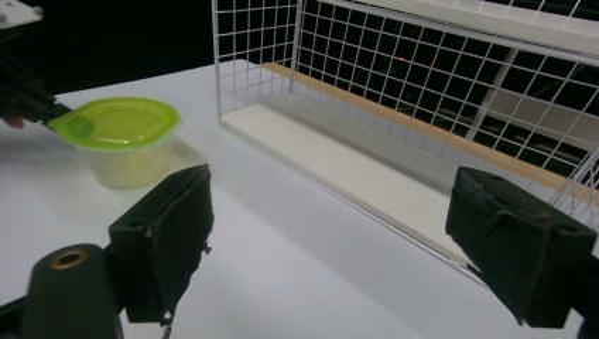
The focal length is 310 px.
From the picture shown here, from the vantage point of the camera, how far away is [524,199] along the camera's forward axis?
74 millimetres

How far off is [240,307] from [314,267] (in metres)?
0.070

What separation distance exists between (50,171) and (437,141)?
1.641ft

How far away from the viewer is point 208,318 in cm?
21.8

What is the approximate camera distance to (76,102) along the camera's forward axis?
44.5 centimetres

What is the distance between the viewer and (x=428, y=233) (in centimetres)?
29.3

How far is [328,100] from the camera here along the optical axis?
0.546 meters

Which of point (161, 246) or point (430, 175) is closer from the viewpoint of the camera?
point (161, 246)

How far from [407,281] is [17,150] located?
0.435 meters

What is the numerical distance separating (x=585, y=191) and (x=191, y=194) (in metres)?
0.522

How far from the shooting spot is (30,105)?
291mm

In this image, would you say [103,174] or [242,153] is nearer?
[103,174]

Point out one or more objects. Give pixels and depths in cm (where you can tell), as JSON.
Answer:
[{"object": "lime-green lid", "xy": [117, 123], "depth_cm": 30.5}, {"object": "white wire basket rack", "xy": [270, 64]}]

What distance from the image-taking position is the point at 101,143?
0.276m

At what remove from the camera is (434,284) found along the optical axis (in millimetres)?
263

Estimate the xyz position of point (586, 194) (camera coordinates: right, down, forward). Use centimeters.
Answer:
(37.5, 3.3, 39.7)

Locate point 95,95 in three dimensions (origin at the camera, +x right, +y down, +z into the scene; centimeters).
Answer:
(-31.5, -11.4, 47.2)
